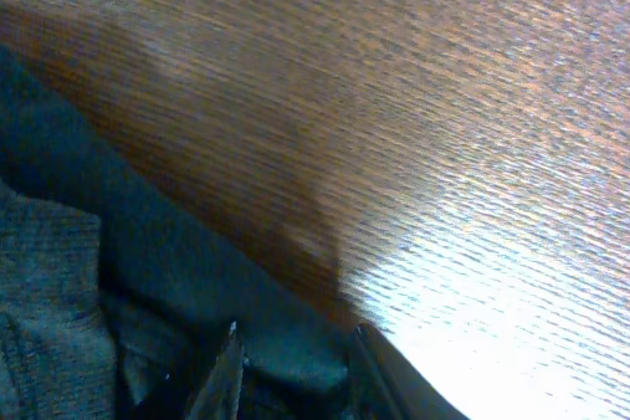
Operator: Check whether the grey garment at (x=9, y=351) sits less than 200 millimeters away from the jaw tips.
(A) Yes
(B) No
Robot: A
